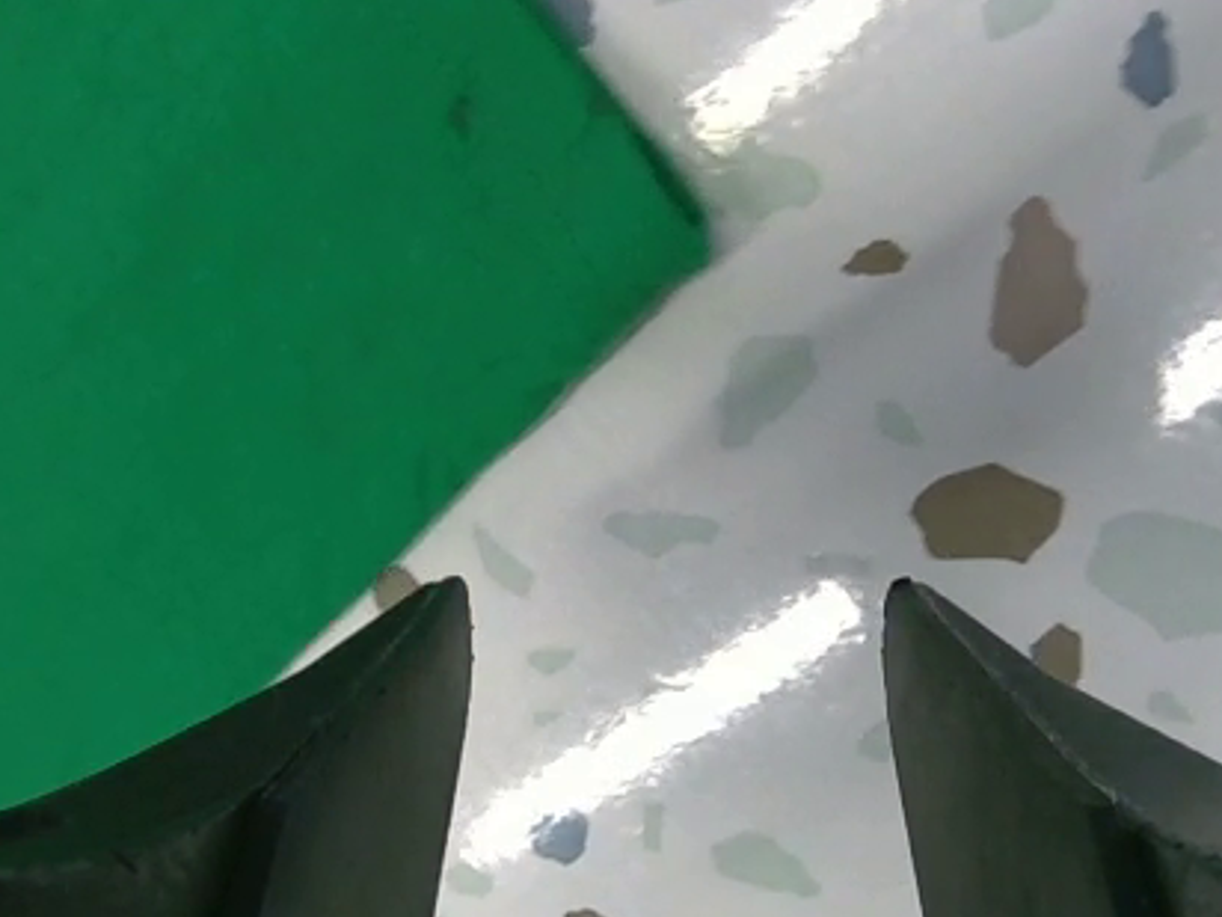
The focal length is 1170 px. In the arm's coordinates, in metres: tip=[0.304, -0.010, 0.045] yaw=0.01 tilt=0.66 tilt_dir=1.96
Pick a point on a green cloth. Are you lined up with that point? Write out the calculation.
Green cloth: pixel (176, 200)
Spot straight below the gripper: (739, 529)
Error right in the picture ≈ -0.092 m
Error up in the picture ≈ 0.050 m
Picture right, in the arm's axes = (cos(yaw), sin(yaw)) = (cos(0.01), sin(0.01)) = (1.000, 0.010)
Picture up, in the arm's axes = (-sin(yaw), cos(yaw)) = (-0.010, 1.000)
Move = error right * picture right + error up * picture up = -0.092 * (1.000, 0.010) + 0.050 * (-0.010, 1.000) = (-0.092, 0.049) m
New position = tip + move = (0.304, -0.010) + (-0.092, 0.049) = (0.212, 0.039) m
Distance to move = sqrt((-0.092)^2 + 0.049^2) = 0.104 m
Lined up (within 0.02 m)? 0.104 >= 0.02, so no
